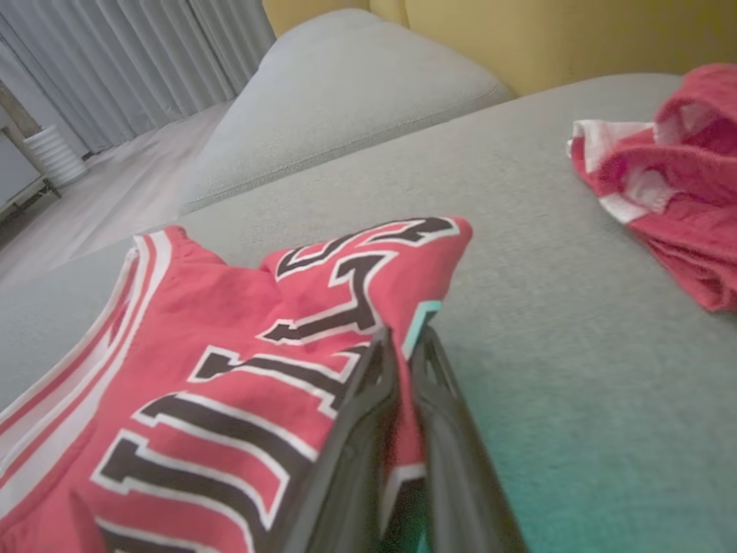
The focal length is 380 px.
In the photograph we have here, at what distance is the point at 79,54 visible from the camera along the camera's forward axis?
10.315 feet

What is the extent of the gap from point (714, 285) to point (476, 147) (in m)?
0.203

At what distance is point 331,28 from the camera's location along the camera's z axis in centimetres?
153.6

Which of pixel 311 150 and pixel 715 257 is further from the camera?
pixel 311 150

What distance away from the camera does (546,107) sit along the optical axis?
1.099 feet

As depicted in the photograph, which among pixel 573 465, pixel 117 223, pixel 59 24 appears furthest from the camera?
pixel 59 24

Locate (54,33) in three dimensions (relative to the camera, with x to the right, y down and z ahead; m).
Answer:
(-2.345, -1.820, 3.049)

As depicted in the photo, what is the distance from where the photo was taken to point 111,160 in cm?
305.1

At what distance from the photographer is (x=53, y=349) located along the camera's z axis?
266 mm

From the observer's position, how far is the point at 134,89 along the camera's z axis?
10.856ft

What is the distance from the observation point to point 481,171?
0.879 ft

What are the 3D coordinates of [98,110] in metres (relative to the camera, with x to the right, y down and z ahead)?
(-2.230, -1.373, 3.380)

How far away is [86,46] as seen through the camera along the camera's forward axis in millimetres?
3121

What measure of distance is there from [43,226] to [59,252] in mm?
667

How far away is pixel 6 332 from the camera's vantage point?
1.052ft

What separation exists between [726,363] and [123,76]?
4074mm

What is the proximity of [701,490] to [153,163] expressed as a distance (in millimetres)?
2843

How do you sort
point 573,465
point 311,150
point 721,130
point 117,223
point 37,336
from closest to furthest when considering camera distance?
point 573,465
point 721,130
point 37,336
point 311,150
point 117,223

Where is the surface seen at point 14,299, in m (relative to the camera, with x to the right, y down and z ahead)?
(-0.343, 0.023, 0.385)

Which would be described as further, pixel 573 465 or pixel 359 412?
pixel 573 465

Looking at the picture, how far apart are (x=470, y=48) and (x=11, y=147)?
2.917m

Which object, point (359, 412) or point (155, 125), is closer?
point (359, 412)

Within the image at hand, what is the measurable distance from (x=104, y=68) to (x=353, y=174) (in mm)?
3873
